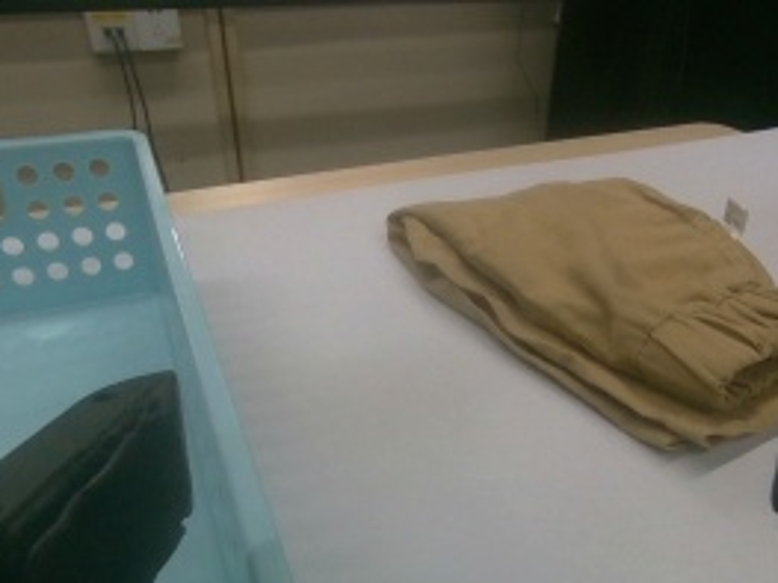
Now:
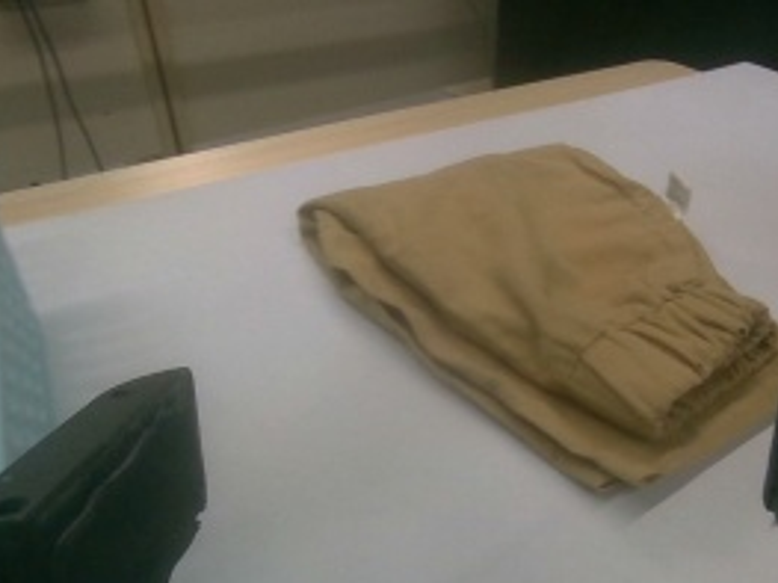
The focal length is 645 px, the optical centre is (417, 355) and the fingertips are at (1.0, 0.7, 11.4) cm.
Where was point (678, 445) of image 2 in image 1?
[739, 418]
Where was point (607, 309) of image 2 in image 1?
[672, 304]
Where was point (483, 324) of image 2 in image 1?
[559, 310]
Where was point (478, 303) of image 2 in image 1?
[554, 293]
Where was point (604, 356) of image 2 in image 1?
[673, 334]
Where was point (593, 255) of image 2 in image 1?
[656, 267]
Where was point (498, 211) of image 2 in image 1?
[571, 222]
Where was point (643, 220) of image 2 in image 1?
[702, 239]
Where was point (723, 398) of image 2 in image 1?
out of view
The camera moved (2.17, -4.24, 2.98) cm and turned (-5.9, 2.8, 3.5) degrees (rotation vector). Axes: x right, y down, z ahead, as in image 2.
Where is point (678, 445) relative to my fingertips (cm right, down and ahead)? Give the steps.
Same point in image 1: (739, 418)
Lens distortion: small
Corrected for the turn = (739, 418) rotated by (5.9, -2.8, -3.5) degrees = (701, 332)
Parallax in y = 332 - 445 = -113 px
Pixels from centre = 332 - 355 = -23 px
Depth = (focal length * move down - pixels from centre * move ahead) / parallax = (645 * (-4.24) - (-23) * 2.98) / (-113) = (-2734.8 - (-68.54)) / (-113) = -2666.26 / (-113) = 23.6 cm
Right of the camera = (x - centre x) * depth / focal length = (678 - 417) * 23.6 / 645 = 9.5 cm
Down from the camera = (y - centre y) * depth / focal length = (445 - 355) * 23.6 / 645 = 3.3 cm
From the fingertips = (right, down, depth) - fingertips = (9.5, 3.3, 23.6) - (1.0, 0.7, 11.4) = (8.5, 2.6, 12.2) cm
Would closing now pinch that exact spot? no
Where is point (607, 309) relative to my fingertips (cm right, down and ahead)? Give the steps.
Same point in image 1: (672, 304)
Lens distortion: small
Corrected for the turn = (672, 304) rotated by (5.9, -2.8, -3.5) degrees = (634, 223)
Parallax in y = 223 - 309 = -86 px
Pixels from centre = 223 - 355 = -132 px
Depth = (focal length * move down - pixels from centre * move ahead) / parallax = (645 * (-4.24) - (-132) * 2.98) / (-86) = (-2734.8 - (-393.36)) / (-86) = -2341.44 / (-86) = 27.2 cm
Right of the camera = (x - centre x) * depth / focal length = (607 - 417) * 27.2 / 645 = 8.0 cm
Down from the camera = (y - centre y) * depth / focal length = (309 - 355) * 27.2 / 645 = -1.9 cm
From the fingertips = (right, down, depth) - fingertips = (8.0, -1.9, 27.2) - (1.0, 0.7, 11.4) = (7.0, -2.6, 15.8) cm
Would closing now pinch that exact spot? no
